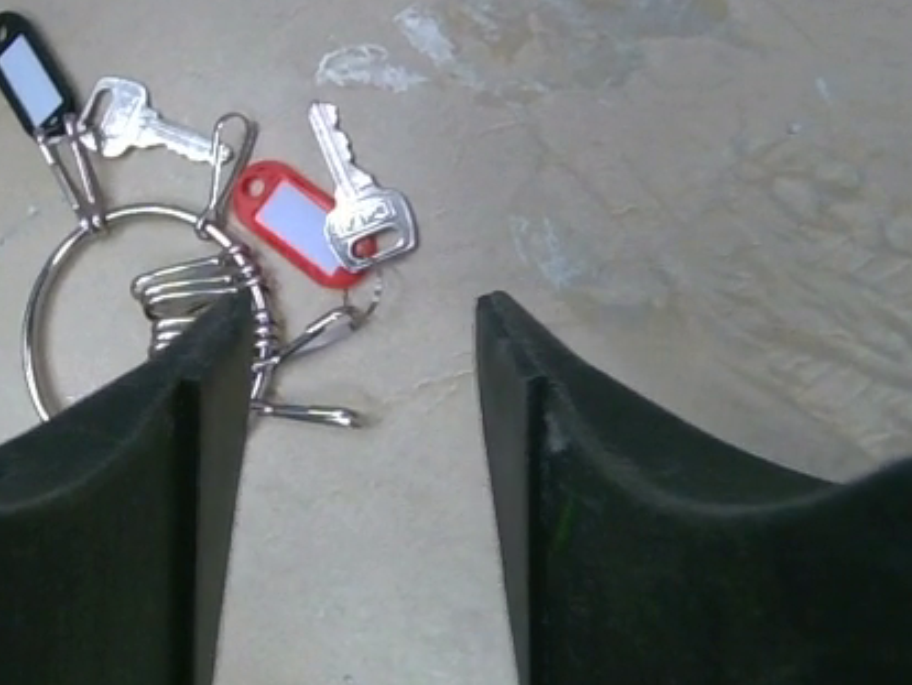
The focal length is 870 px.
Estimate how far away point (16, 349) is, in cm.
27.9
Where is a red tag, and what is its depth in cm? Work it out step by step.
Position in the image: (280, 205)
Opposite edges: (281, 251), (328, 193)
Span in the image = √((328 - 281)² + (251 - 193)²) = 75 px
Real span ≈ 2.2 cm
Depth = focal length · real span / span in the image = 870 · 2.2 / 75 = 25.5 cm
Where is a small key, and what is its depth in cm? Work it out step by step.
Position in the image: (368, 210)
Opposite edges: (320, 102), (383, 260)
Span in the image = √((383 - 320)² + (260 - 102)²) = 170 px
Real span ≈ 5.1 cm
Depth = focal length · real span / span in the image = 870 · 5.1 / 170 = 26.1 cm
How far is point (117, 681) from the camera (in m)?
0.07
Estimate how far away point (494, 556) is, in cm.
23.6
